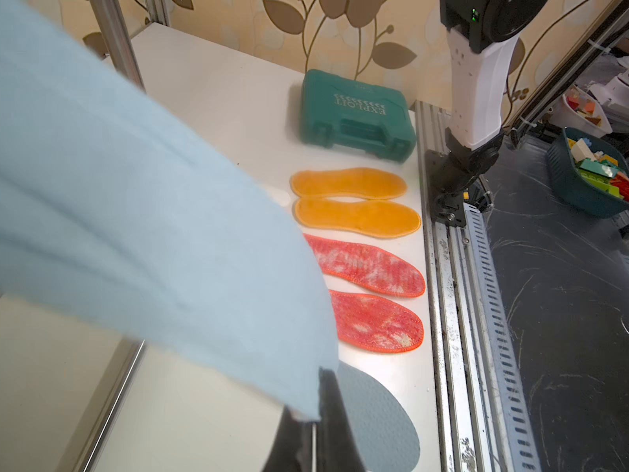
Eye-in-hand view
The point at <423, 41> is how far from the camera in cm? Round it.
approx. 64 cm

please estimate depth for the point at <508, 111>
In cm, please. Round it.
approx. 72 cm

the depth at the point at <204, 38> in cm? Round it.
approx. 72 cm

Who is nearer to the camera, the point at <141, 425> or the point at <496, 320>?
the point at <141, 425>

